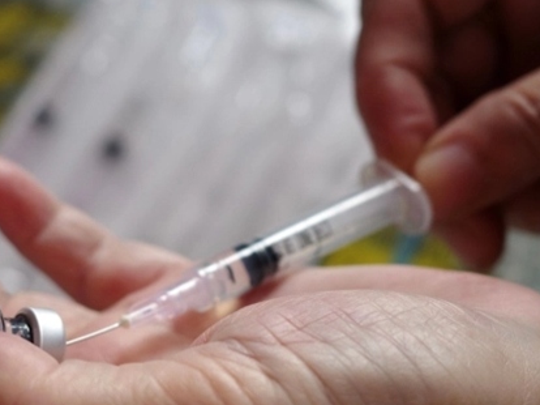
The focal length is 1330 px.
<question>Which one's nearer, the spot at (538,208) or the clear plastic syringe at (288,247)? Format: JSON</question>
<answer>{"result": "clear plastic syringe at (288,247)"}</answer>
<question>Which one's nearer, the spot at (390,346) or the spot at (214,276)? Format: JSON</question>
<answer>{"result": "spot at (390,346)"}</answer>
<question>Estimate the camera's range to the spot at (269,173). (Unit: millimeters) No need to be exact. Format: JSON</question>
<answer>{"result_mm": 419}</answer>
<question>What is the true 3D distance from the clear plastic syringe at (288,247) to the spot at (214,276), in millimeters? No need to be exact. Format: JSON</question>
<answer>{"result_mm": 26}</answer>
